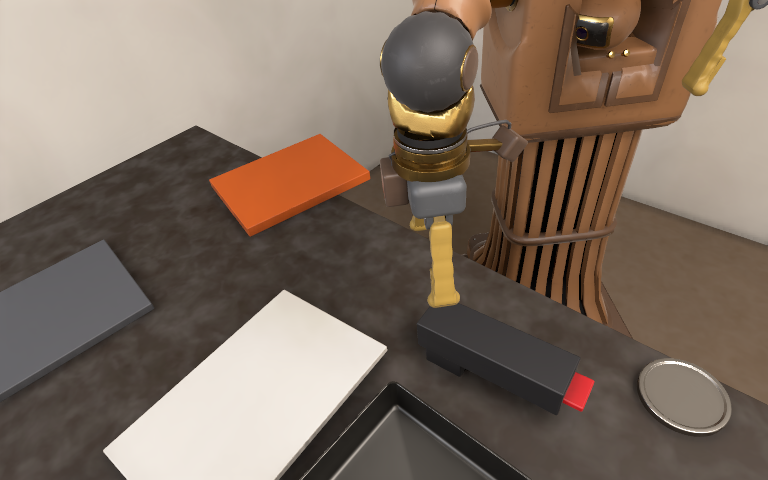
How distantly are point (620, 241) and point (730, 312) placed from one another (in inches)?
16.00

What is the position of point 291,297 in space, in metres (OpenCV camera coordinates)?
(-0.139, 0.086, 0.703)

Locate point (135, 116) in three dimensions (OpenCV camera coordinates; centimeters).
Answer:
(-69.7, -34.7, 131.5)

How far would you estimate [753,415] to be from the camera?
0.525 m

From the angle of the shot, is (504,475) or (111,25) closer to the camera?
(504,475)

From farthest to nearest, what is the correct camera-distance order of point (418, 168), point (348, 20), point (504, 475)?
point (348, 20), point (504, 475), point (418, 168)

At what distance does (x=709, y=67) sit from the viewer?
0.468 metres

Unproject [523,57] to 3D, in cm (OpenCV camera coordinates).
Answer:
(22.7, -29.6, 76.1)

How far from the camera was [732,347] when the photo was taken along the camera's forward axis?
137.9 centimetres

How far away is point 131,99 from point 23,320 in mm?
781

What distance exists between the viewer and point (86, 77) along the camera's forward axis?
118.7 cm

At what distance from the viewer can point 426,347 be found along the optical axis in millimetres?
590

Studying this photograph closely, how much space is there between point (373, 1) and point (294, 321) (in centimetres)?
155.4

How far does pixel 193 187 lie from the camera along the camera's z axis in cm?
96.5

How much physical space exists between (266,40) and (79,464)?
4.400 feet

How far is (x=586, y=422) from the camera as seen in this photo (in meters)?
0.536

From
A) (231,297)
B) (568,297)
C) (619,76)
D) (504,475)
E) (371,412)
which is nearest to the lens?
(504,475)

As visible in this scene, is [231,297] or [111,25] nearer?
[231,297]

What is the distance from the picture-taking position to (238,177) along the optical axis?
941 millimetres

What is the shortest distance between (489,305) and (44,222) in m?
0.867

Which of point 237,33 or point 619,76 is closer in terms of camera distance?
point 619,76

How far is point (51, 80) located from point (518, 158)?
1.115 meters

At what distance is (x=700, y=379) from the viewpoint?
0.552 m
